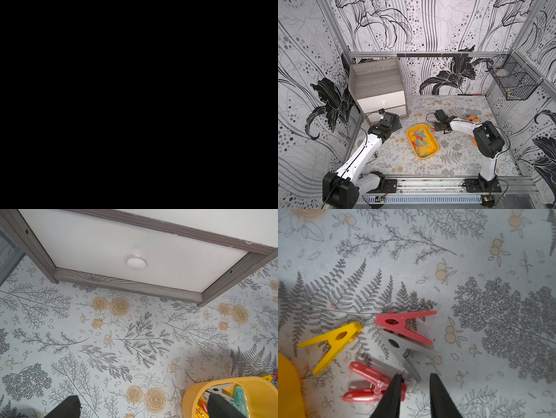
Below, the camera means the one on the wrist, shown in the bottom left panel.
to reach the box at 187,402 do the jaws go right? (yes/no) Yes
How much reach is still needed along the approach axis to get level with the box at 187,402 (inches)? 3.5in
